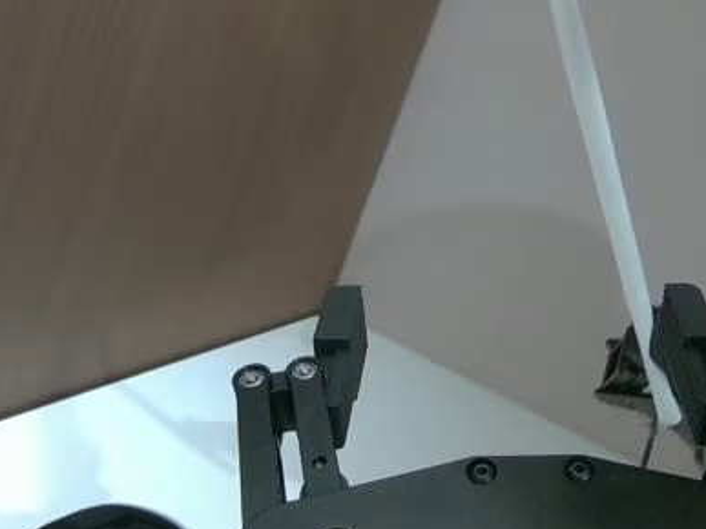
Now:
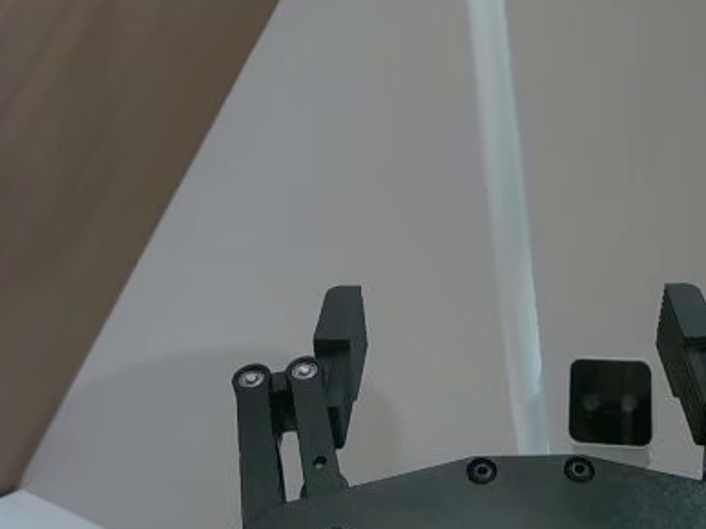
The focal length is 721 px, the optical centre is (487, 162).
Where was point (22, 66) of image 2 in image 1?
out of view
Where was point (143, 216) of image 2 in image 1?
[390, 91]
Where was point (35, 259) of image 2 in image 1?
[313, 131]
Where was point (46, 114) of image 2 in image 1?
[302, 12]
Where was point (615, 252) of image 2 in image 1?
out of view
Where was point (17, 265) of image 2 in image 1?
[300, 135]
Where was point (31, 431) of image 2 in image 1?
[331, 265]
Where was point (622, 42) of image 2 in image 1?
out of view
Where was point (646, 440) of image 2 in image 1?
out of view
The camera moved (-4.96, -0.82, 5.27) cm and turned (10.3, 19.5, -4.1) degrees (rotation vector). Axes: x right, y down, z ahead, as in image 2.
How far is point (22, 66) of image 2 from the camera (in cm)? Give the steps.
Match in image 1: out of view, so can't triangulate
Depth by eye ≈ 47.2 cm
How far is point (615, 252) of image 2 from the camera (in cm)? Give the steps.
Match in image 1: out of view, so can't triangulate
Depth by eye ≈ 73.5 cm
